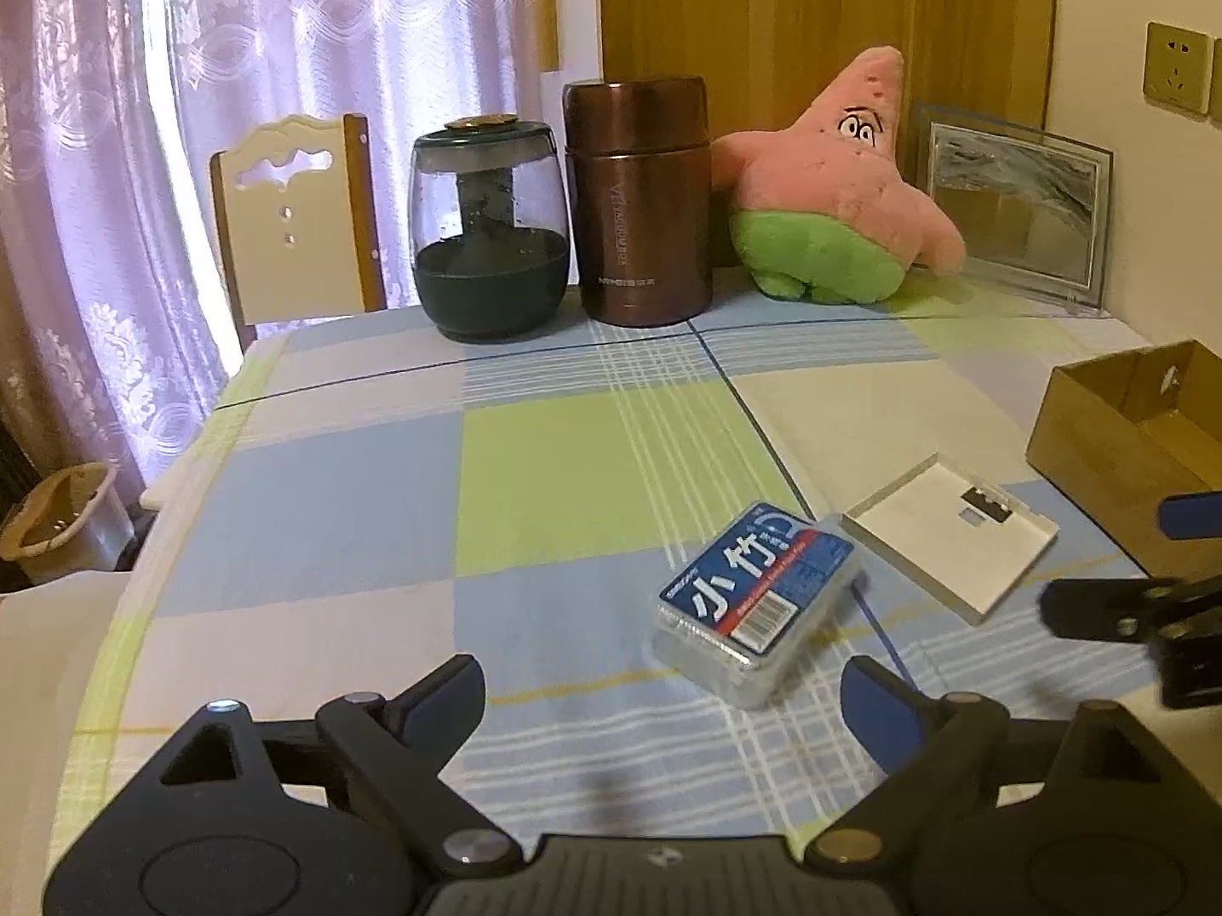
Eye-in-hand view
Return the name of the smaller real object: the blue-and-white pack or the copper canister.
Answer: blue-and-white pack
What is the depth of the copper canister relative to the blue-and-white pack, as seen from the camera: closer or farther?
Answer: farther
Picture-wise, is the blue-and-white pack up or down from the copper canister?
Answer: down
